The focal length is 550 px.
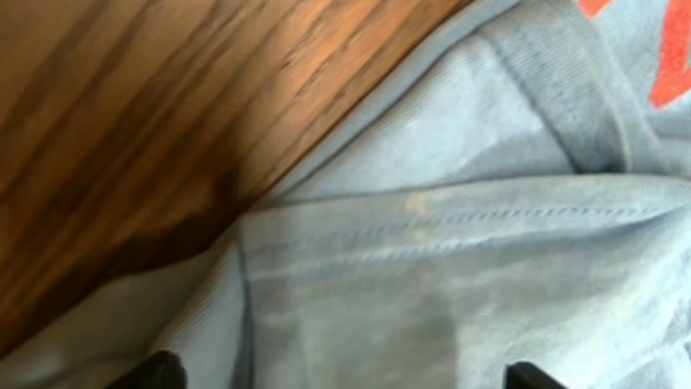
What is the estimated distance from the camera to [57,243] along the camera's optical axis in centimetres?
13.0

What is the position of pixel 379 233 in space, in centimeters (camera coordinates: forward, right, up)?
(12.8, 0.8, -0.9)

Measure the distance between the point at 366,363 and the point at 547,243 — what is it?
5.3cm

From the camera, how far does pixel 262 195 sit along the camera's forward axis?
14.0 cm

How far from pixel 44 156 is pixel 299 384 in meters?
0.079

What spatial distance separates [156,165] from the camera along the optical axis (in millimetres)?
132

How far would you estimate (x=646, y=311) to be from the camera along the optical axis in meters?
0.158

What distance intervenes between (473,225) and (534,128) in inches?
1.21

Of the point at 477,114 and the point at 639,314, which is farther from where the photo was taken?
the point at 639,314

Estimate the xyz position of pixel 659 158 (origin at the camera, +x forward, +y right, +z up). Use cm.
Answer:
(14.2, 8.3, 1.0)

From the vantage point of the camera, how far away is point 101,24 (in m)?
0.121

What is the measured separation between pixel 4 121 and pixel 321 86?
7.3 cm

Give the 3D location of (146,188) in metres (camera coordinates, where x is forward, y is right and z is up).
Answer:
(0.132, -0.048, 0.001)

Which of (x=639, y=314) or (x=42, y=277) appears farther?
(x=639, y=314)

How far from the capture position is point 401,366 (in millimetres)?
129

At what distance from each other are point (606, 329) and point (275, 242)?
8.8cm

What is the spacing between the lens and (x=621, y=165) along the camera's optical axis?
0.137 metres

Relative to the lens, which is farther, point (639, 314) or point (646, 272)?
point (639, 314)

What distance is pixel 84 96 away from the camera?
124 millimetres

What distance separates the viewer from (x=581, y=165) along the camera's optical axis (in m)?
0.142

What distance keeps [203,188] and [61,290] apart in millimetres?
42
